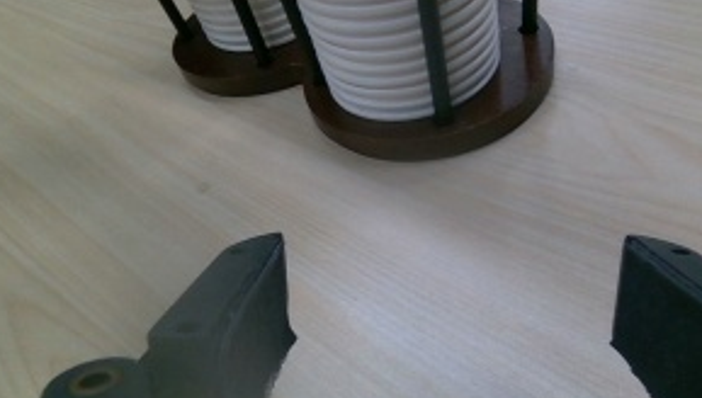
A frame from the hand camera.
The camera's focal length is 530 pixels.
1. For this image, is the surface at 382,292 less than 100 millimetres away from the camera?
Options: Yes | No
No
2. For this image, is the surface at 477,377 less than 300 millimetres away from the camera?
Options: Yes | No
Yes
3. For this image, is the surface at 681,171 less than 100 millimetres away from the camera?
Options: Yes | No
No
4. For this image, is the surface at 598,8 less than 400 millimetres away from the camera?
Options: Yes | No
Yes
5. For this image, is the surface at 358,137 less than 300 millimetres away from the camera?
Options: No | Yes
Yes
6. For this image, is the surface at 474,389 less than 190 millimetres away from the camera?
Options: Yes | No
Yes
